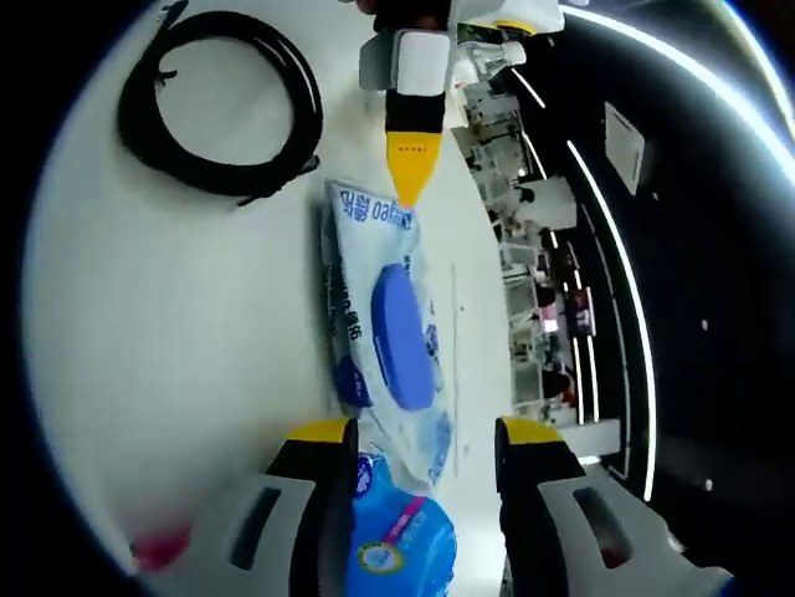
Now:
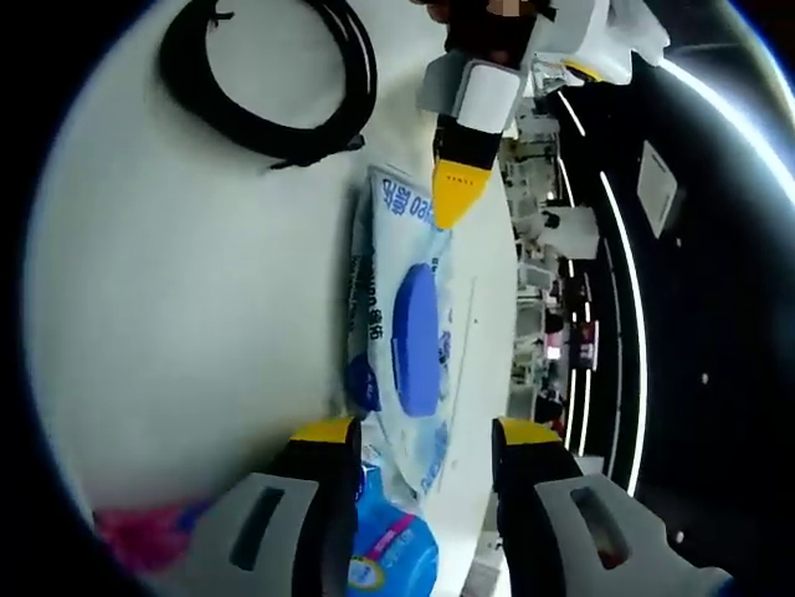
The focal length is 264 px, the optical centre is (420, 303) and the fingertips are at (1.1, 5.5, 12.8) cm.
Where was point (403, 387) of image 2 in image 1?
[393, 382]
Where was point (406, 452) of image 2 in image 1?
[408, 444]
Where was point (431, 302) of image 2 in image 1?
[410, 299]
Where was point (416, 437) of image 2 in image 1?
[416, 429]
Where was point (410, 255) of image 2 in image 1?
[380, 258]
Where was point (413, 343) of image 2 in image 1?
[395, 340]
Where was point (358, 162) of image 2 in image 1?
[315, 180]
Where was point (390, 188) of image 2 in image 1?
[349, 198]
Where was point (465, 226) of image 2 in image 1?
[431, 214]
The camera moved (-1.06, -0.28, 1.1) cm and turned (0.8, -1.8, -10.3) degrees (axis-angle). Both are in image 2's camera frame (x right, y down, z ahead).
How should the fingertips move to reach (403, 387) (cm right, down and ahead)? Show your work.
In image 1: (393, 382)
Lens distortion: too large to triangulate
Depth by eye ≈ 13.6 cm
Right of the camera ≈ -0.9 cm
Down from the camera ≈ 4.5 cm
Offset = (right, down, depth) − fingertips = (-0.9, 4.5, 13.6) − (1.1, 5.5, 12.8) = (-2.0, -1.0, 0.8) cm
Would closing now pinch that exact spot? maybe
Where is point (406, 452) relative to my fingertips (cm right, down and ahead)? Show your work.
In image 1: (408, 444)
Lens distortion: too large to triangulate
Depth by eye ≈ 13.7 cm
Right of the camera ≈ -0.8 cm
Down from the camera ≈ 8.8 cm
Offset = (right, down, depth) − fingertips = (-0.8, 8.8, 13.7) − (1.1, 5.5, 12.8) = (-1.9, 3.3, 0.9) cm
Would closing now pinch that exact spot? no
